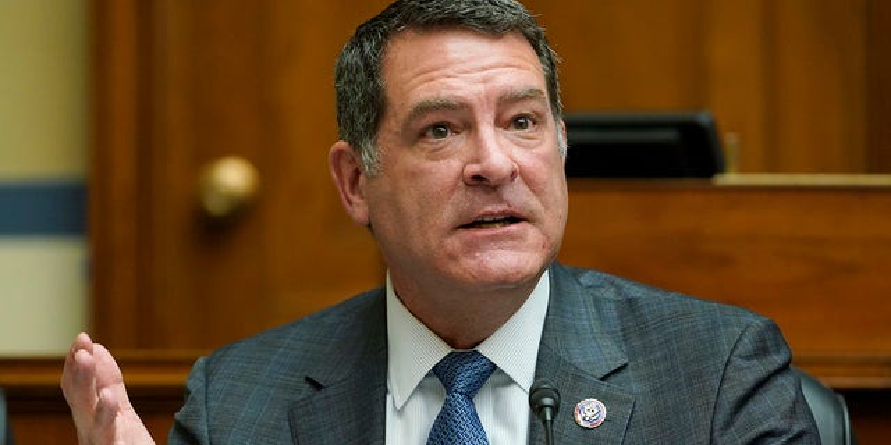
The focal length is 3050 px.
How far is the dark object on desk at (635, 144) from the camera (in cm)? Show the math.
Edges: (567, 146), (720, 144)
Real size ≈ 33.5 cm
Apparent size = √((720 − 567)² + (146 − 144)²) = 153 px
Distance = focal length × real size / apparent size = 3050 × 33.5 / 153 = 667.8 cm
